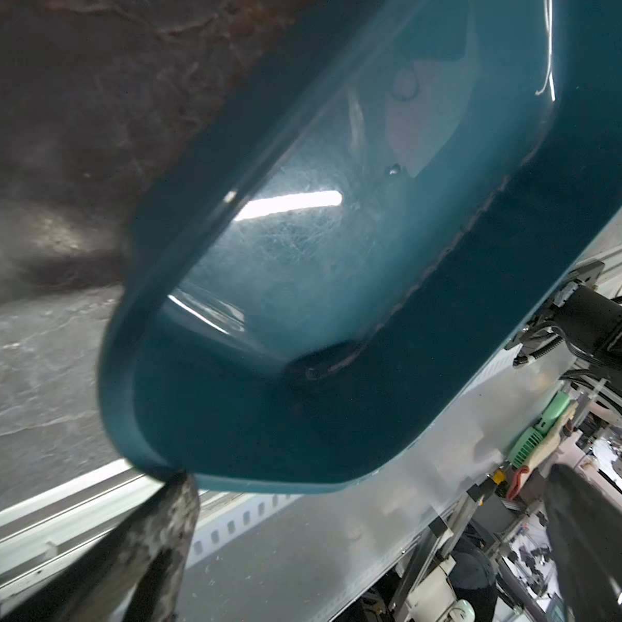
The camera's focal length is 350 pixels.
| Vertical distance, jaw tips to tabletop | 9.6 cm |
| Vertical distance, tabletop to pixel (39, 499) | 0.0 cm |
